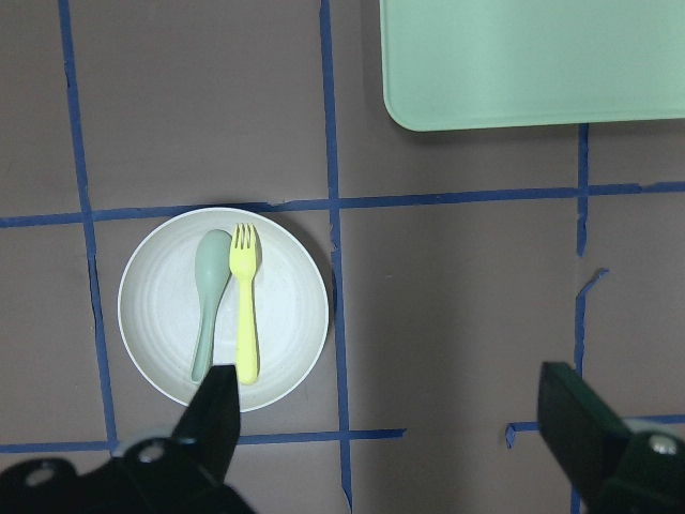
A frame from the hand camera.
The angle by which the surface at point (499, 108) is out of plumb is 88°.
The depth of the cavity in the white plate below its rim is 24 millimetres.
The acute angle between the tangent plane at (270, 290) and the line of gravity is 89°.
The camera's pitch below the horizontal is 81°.
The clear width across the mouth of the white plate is 189 millimetres.
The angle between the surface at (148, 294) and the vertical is 54°.
